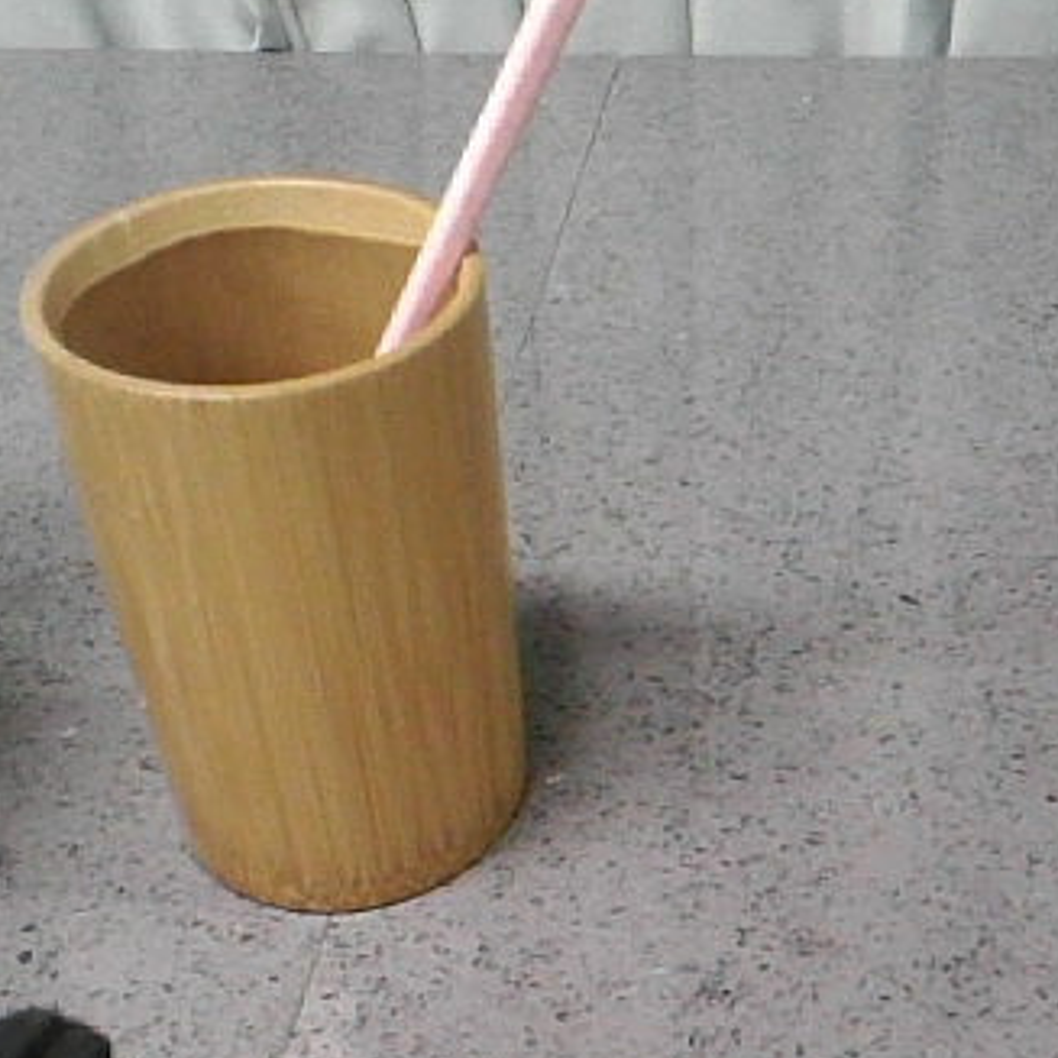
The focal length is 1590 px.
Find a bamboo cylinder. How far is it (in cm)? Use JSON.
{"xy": [292, 490], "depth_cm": 27.2}
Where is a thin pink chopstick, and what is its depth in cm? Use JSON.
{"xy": [470, 182], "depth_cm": 28.5}
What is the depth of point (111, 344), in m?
0.308
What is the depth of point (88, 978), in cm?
33.3
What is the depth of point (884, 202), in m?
0.582
